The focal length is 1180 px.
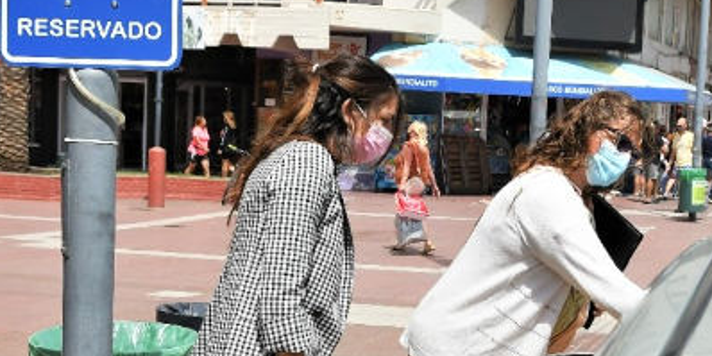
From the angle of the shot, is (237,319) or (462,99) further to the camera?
(462,99)

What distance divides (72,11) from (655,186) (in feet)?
84.0

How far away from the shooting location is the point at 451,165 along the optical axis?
1033 inches

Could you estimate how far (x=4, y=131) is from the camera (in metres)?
26.2

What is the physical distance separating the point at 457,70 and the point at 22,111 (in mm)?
9593

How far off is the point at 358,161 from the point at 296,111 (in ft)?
0.80

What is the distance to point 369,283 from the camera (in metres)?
12.4

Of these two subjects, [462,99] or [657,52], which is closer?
[462,99]

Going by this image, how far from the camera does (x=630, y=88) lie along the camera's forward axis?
87.2ft

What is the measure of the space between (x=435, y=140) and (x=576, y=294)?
22.7 m

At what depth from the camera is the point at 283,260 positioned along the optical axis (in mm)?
2917

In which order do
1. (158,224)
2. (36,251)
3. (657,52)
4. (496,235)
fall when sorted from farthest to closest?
(657,52) > (158,224) > (36,251) > (496,235)

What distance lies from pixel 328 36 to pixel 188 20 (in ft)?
11.8

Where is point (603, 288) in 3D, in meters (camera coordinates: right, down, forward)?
(0.69, 0.31, 3.25)

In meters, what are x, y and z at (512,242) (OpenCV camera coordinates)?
(0.45, 0.19, 3.41)

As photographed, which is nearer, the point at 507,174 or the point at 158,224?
the point at 158,224

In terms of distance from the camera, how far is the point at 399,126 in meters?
3.37

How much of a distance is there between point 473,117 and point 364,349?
1841cm

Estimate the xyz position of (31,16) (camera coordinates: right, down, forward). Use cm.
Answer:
(-78, -39, 284)

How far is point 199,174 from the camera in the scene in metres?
27.9

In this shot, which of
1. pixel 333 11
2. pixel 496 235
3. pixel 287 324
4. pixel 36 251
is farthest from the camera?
pixel 333 11

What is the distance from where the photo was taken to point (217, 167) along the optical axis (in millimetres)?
28523

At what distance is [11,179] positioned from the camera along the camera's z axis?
2185cm
